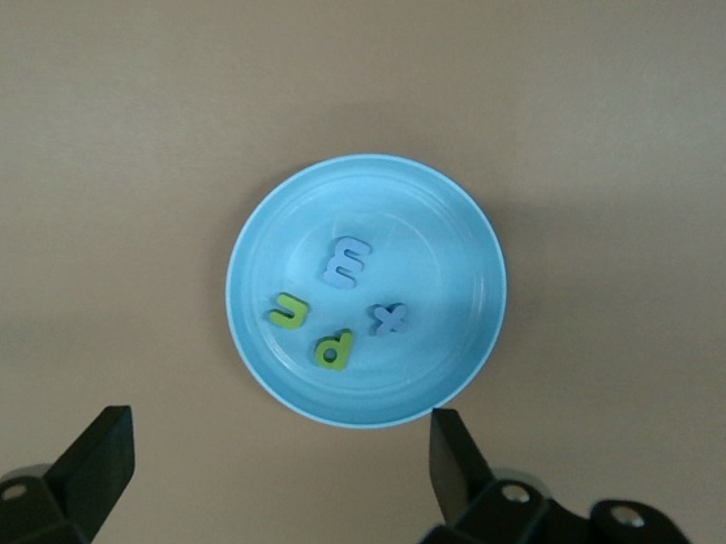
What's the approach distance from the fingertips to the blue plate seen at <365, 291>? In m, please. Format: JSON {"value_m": 0.218}
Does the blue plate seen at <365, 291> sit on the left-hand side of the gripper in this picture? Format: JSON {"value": false}
